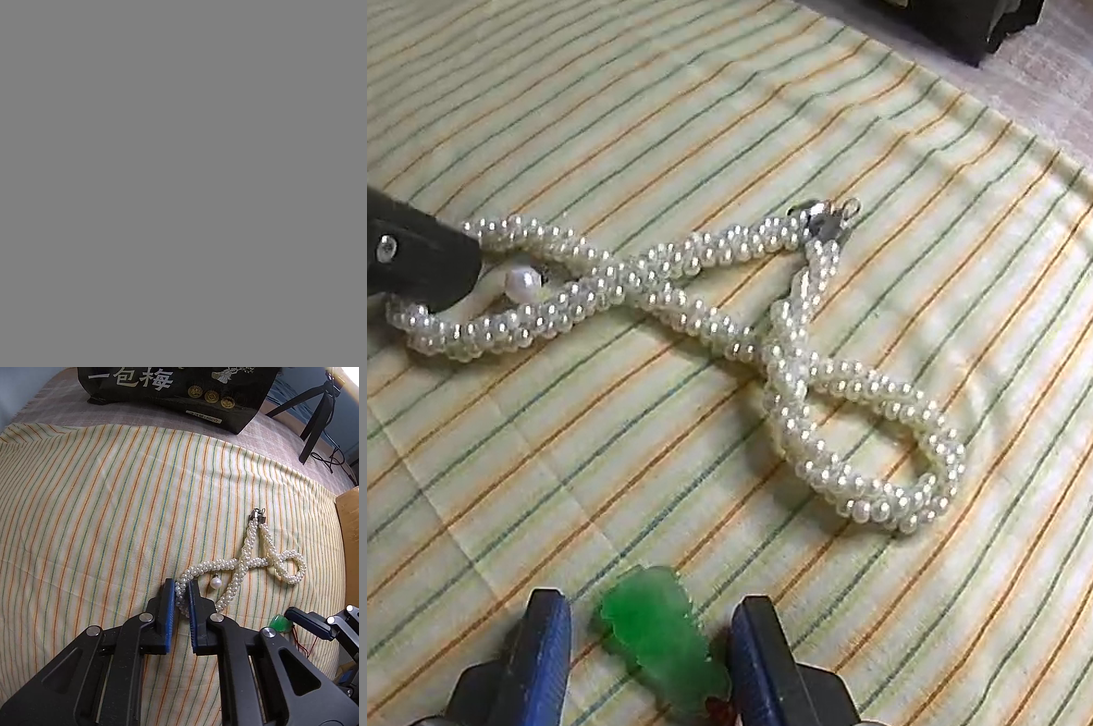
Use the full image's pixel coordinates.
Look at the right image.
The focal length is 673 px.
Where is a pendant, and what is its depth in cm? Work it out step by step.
Location: (667, 641)
Edges: (626, 667), (702, 624)
Apparent size = √((702 − 626)² + (667 − 624)²) = 87 px
Actual size ≈ 1.6 cm
Distance from the camera = focal length × actual size ÷ apparent size = 673 × 1.6 ÷ 87 = 12.4 cm
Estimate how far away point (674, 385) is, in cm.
14.4
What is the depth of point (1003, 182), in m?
0.171
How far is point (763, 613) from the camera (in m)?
0.110
